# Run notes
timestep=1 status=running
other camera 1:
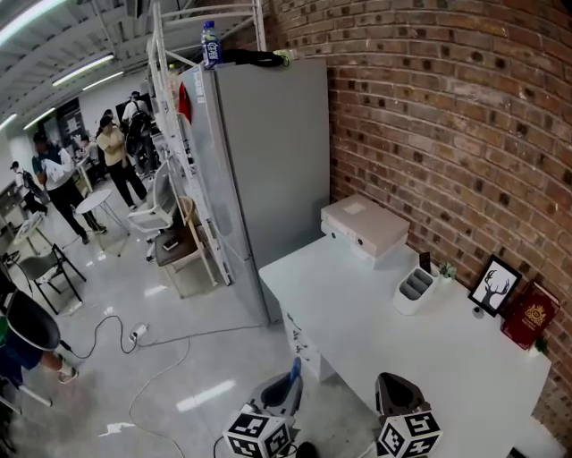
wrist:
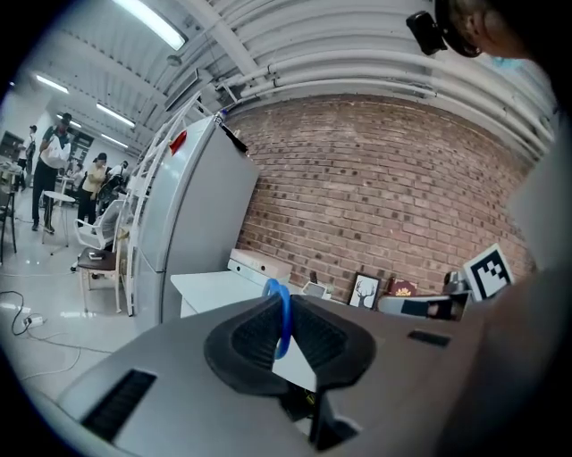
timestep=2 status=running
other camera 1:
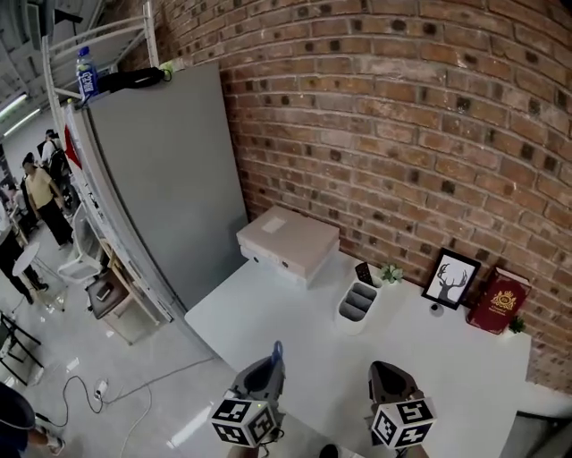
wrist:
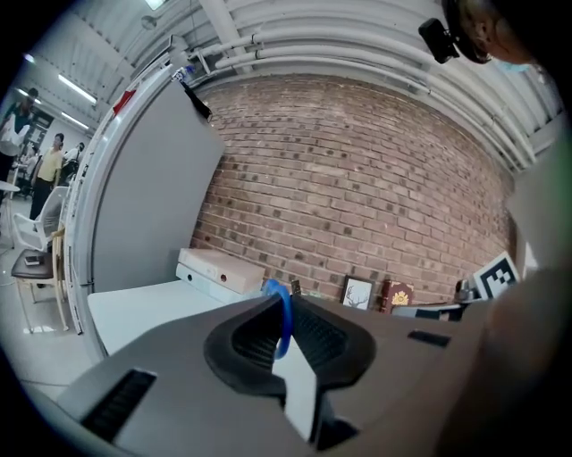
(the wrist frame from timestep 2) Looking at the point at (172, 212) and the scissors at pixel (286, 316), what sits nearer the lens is the scissors at pixel (286, 316).
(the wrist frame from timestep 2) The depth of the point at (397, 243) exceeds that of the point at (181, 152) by 4 inches.
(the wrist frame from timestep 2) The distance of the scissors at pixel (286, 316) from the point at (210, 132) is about 34 inches.
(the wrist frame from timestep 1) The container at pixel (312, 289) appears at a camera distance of 24 inches.
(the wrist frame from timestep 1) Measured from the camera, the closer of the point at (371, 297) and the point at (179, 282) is the point at (179, 282).
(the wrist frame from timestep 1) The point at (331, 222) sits 33 inches from the camera.
